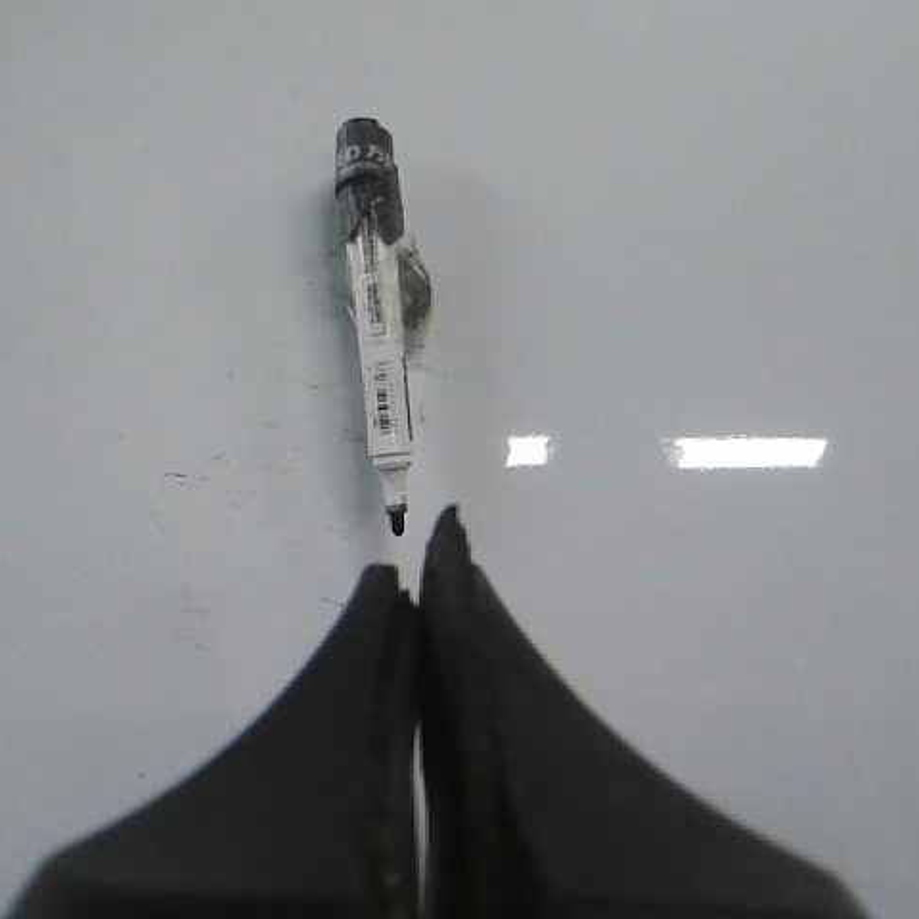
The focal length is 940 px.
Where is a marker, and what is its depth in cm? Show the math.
Location: (389, 278)
Edges: (368, 119), (409, 463)
Apparent size = √((409 - 368)² + (463 - 119)²) = 346 px
True size ≈ 11.3 cm
Depth = focal length × true size / apparent size = 940 × 11.3 / 346 = 30.7 cm
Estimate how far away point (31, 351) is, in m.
0.332
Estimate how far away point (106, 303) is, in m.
0.334
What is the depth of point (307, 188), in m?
0.338
